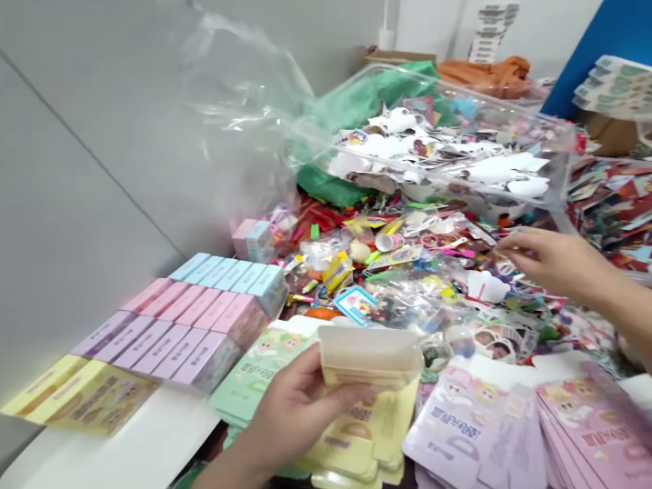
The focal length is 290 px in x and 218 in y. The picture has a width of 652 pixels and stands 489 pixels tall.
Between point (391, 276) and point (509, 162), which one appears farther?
point (509, 162)

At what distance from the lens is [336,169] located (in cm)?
57.0

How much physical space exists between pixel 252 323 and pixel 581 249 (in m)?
0.378

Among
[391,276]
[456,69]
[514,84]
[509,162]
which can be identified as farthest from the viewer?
[456,69]

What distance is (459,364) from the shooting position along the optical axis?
0.996 feet

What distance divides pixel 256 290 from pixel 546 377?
36.1 centimetres

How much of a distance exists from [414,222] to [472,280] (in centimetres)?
15.5

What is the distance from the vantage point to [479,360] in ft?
1.007

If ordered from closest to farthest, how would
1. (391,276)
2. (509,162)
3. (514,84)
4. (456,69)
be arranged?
1. (391,276)
2. (509,162)
3. (514,84)
4. (456,69)

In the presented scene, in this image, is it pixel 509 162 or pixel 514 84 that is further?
pixel 514 84

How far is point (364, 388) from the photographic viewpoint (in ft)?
0.688

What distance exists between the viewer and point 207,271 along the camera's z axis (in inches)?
16.37

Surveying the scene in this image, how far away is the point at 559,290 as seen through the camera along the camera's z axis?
0.243 metres

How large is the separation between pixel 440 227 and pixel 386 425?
34.2cm

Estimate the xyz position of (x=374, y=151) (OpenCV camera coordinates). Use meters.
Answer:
(0.094, -0.237, 0.545)

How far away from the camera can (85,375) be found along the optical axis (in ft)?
0.974

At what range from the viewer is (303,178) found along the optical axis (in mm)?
679

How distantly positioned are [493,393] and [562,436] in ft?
0.234

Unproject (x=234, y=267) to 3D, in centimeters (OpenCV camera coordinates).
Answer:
(-12.8, 4.4, 41.8)

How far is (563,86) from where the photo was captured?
0.869 m

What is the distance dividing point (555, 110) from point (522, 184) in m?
0.837

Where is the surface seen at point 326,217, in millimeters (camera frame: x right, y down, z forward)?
(2, -75, 613)
